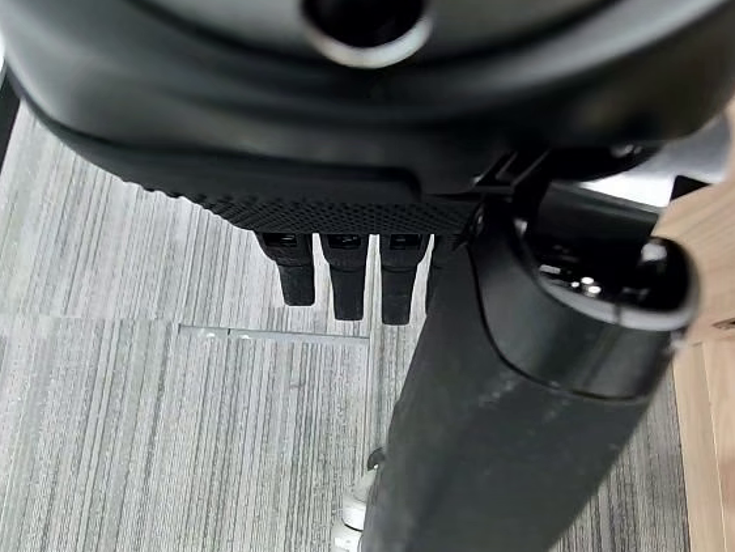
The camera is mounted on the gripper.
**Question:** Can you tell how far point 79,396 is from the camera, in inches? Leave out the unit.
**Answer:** 23

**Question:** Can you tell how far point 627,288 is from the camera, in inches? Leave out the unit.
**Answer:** 2

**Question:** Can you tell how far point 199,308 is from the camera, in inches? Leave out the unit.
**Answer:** 25

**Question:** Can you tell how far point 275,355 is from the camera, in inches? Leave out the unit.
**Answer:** 25

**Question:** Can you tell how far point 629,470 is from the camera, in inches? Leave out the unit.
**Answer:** 23

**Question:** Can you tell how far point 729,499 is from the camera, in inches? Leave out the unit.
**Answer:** 21

